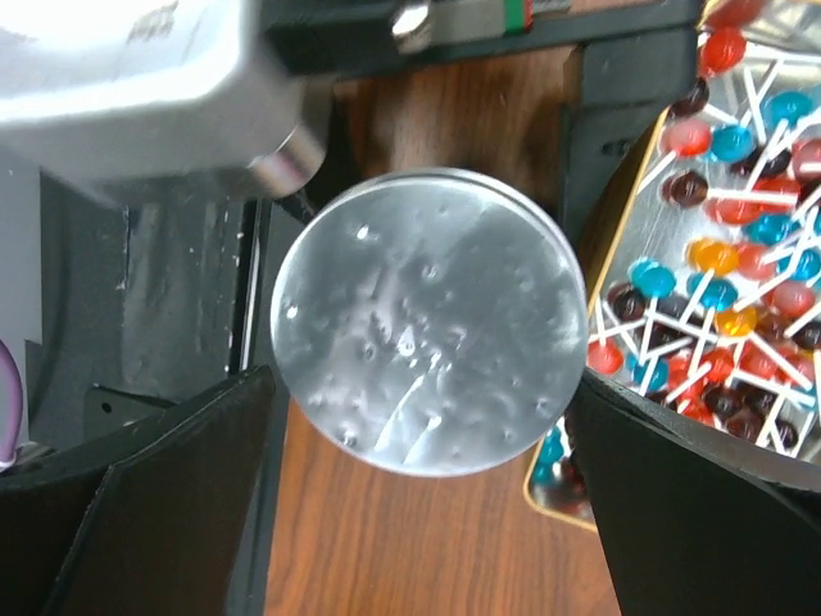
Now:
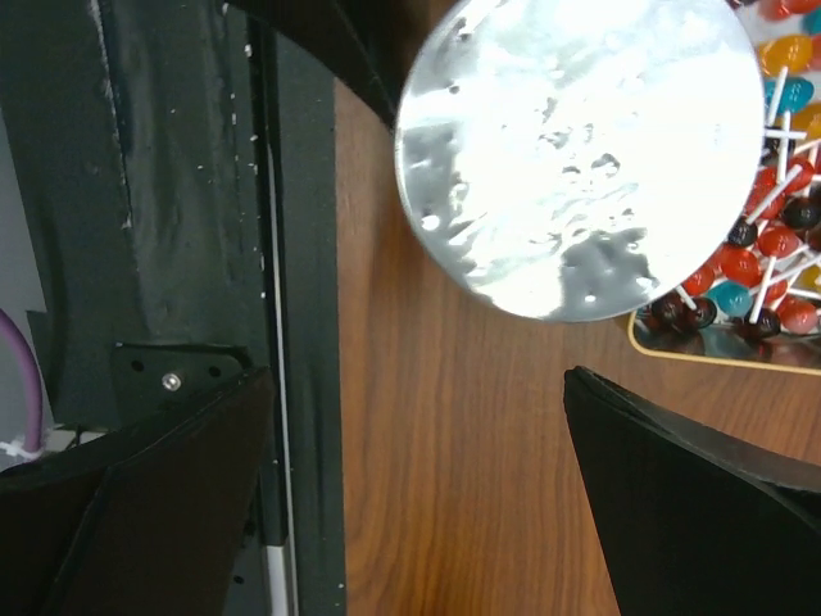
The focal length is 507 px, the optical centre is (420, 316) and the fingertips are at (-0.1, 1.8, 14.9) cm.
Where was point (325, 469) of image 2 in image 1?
[261, 531]
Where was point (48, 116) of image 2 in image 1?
[75, 187]
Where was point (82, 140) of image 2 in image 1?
[99, 211]
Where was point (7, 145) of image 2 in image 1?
[37, 200]
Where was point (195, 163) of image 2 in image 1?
[188, 246]
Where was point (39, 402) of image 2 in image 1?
[17, 421]
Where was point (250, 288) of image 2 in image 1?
[217, 360]
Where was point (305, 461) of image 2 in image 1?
[248, 521]
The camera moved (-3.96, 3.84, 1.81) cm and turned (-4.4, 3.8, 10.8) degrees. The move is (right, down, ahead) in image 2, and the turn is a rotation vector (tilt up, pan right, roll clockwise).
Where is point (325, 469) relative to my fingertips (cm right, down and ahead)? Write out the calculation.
Same point in image 1: (261, 531)
Lens distortion: small
Without the rotation = (261, 531) rotated by (4.4, -3.8, -10.8) degrees = (269, 519)
Shift in x = 269 − 325 = -56 px
Pixels from centre = 269 − 420 = -151 px
Depth = (focal length × move right − pixels from centre × move ahead) / shift = (507 × (-3.96) − (-151) × 1.81) / (-56) = (-2007.72 − (-273.31)) / (-56) = -1734.41 / (-56) = 31.0 cm
Right of the camera = (x − centre x) × depth / focal length = (325 − 420) × 31.0 / 507 = -5.8 cm
Down from the camera = (y − centre y) × depth / focal length = (469 − 316) × 31.0 / 507 = 9.4 cm
From the fingertips = (right, down, depth) − fingertips = (-5.8, 9.4, 31.0) − (-0.1, 1.8, 14.9) = (-5.7, 7.6, 16.1) cm
Between the fingers? no
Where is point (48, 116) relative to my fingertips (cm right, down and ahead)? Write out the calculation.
Same point in image 1: (75, 187)
Lens distortion: small
Without the rotation = (75, 187) rotated by (4.4, -3.8, -10.8) degrees = (-7, 213)
Shift in y = 213 − 116 = 97 px
Pixels from centre = 213 − 316 = -103 px
Depth = (focal length × move down − pixels from centre × move ahead) / shift = (507 × 3.84 − (-103) × 1.81) / 97 = (1946.88 − (-186.43)) / 97 = 2133.31 / 97 = 22.0 cm
Right of the camera ≈ -16.4 cm
Down from the camera ≈ -8.9 cm
From the fingertips = (right, down, depth) − fingertips = (-16.4, -8.9, 22.0) − (-0.1, 1.8, 14.9) = (-16.3, -10.7, 7.1) cm
Between the fingers? no
